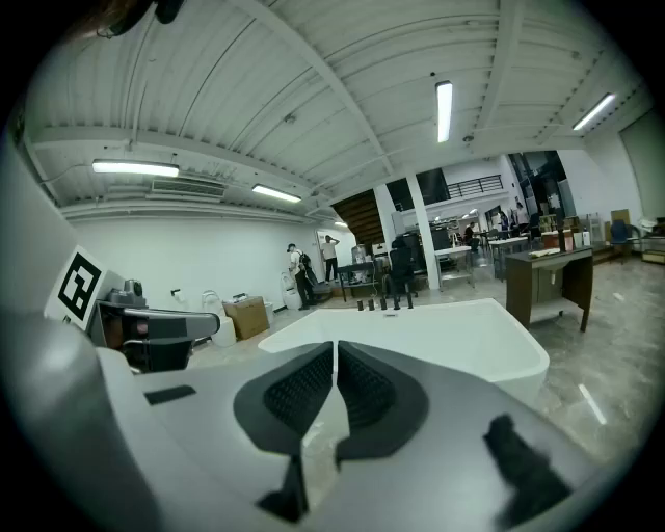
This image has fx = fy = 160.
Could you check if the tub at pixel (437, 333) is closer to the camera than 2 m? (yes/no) Yes.
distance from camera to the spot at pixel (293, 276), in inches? 160.4 in.
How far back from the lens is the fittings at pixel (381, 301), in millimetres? 1202 mm.
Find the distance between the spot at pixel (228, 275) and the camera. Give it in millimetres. 3199 mm.
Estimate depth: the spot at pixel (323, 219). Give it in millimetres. 5393 mm.
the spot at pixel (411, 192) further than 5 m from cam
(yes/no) No.
